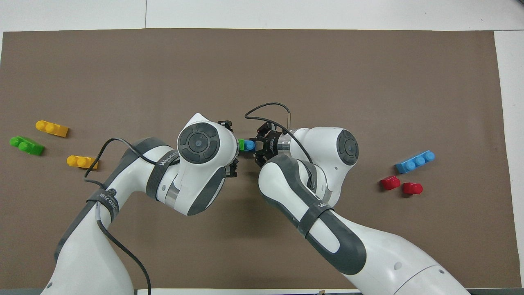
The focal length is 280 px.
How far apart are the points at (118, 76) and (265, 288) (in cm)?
78.3
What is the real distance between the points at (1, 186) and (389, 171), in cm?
117.3
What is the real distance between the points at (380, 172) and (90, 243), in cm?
75.5
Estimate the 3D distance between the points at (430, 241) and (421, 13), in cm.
71.5
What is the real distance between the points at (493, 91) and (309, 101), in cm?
57.7
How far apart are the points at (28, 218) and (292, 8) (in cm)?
104.2
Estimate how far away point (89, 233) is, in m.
0.39
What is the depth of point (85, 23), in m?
0.92
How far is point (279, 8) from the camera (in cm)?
91.4
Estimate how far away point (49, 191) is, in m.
0.84
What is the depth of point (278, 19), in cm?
91.1
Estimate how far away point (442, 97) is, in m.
0.88
